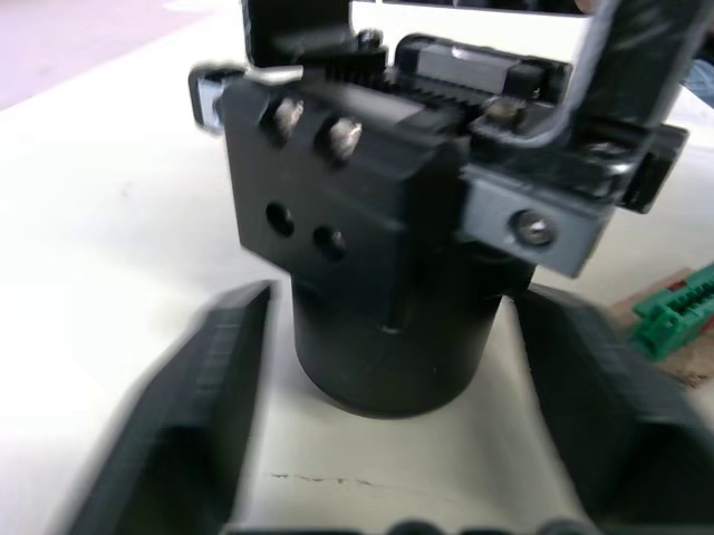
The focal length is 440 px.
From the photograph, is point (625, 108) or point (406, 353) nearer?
point (625, 108)

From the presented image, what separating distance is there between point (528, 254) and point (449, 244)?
0.012 meters

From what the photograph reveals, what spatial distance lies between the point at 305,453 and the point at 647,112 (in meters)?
0.084

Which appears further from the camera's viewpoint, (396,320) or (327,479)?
(327,479)

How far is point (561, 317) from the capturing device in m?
0.074

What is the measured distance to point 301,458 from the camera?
0.090m

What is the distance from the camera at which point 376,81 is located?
0.272 feet

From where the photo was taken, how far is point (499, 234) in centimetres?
6.1

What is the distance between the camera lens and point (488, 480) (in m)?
0.085

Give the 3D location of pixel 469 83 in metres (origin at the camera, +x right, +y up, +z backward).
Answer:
(0.020, 0.032, -0.077)

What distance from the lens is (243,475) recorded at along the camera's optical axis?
0.238ft

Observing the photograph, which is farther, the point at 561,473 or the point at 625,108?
the point at 561,473

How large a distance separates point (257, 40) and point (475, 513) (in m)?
0.093

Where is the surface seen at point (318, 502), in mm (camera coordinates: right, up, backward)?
(-7, -46, -84)

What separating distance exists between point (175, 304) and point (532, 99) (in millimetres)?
95

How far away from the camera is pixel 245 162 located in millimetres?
67

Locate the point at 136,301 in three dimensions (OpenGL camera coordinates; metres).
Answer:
(-0.057, -0.009, -0.115)

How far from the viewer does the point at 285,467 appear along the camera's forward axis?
0.089 meters

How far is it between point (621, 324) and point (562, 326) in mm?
54

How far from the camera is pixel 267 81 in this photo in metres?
0.063

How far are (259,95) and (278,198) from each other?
0.048 ft
